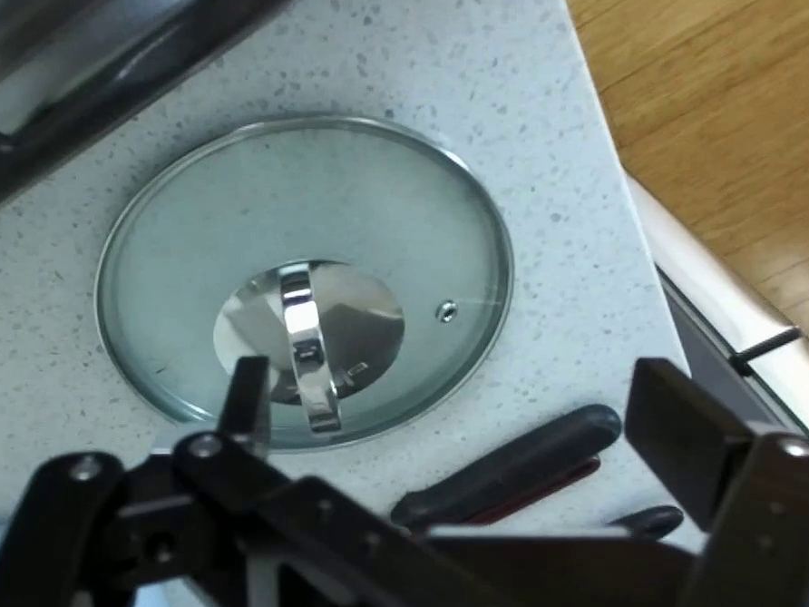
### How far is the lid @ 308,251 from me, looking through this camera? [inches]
10.7 inches

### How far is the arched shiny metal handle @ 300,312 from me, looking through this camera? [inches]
10.6 inches

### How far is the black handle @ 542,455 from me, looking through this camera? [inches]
13.7 inches

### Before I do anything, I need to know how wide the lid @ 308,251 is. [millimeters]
174 millimeters

